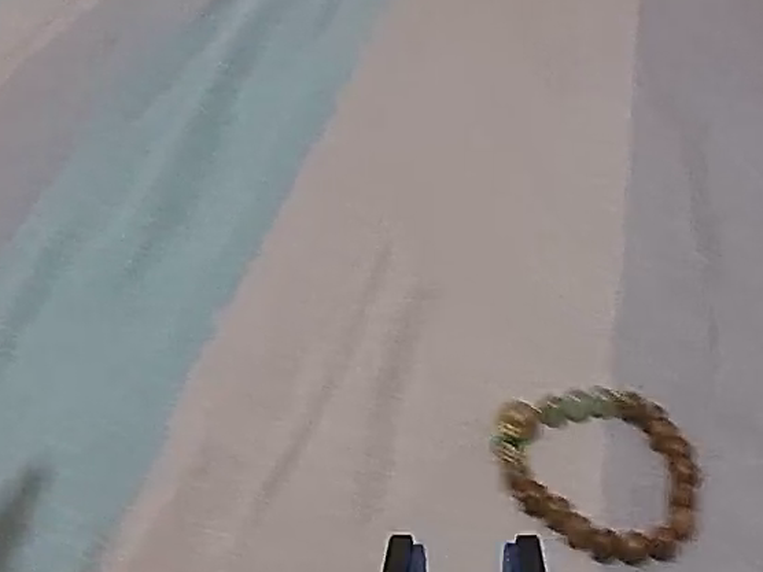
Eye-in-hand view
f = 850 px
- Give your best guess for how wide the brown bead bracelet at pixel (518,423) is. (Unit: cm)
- 5.5 cm.
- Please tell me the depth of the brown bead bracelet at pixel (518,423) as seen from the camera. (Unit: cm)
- 24.8 cm.
